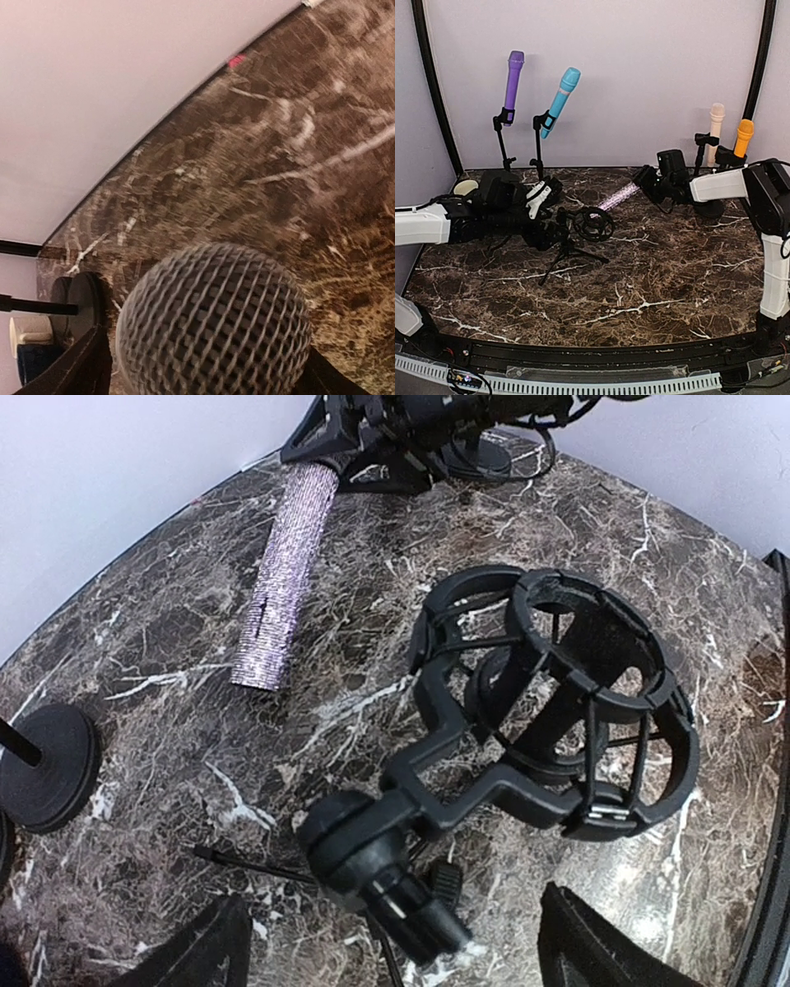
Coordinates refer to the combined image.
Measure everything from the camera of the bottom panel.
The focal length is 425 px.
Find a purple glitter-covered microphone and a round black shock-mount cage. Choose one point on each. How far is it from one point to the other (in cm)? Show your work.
Purple glitter-covered microphone: at (281, 580), depth: about 28.8 cm
Round black shock-mount cage: at (432, 691), depth: about 9.7 cm
Difference in the image plane: about 11.5 cm
Depth difference = 28.8 - 9.7 = 19.1 cm
Straight-line distance = sqrt(difference in the image plane^2 + depth difference^2) = sqrt(11.5^2 + 19.1^2) = 22.3 cm
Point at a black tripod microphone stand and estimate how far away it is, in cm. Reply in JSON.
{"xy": [371, 854], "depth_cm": 6.7}
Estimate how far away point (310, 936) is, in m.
0.222
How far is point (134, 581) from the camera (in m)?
0.384
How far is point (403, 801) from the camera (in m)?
0.074
